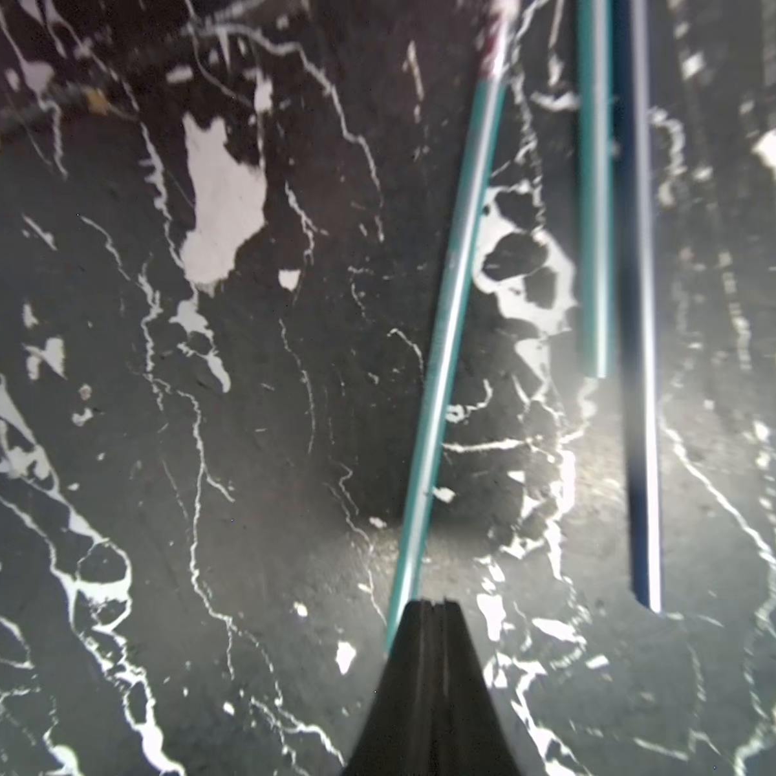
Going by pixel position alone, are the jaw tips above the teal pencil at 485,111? no
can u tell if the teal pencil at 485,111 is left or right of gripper right
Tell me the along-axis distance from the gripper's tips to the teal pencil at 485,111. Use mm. 64 millimetres
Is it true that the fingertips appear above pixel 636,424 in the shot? no
